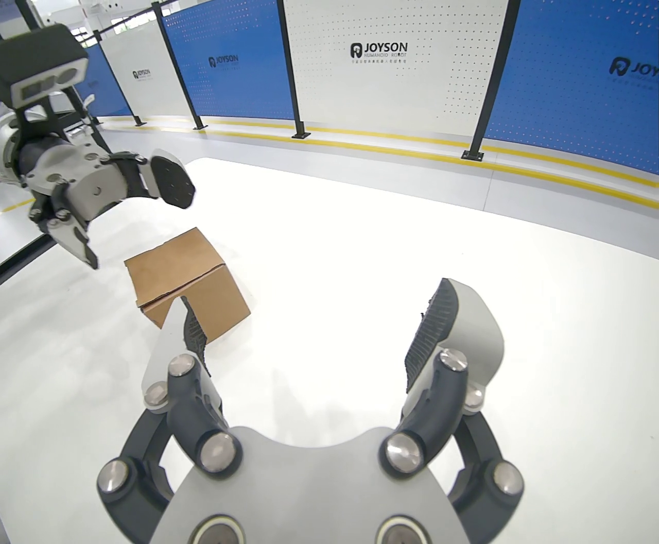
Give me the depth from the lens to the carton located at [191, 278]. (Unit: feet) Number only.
0.7
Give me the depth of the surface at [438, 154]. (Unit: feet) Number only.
5.8
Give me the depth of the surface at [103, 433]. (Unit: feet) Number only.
0.7
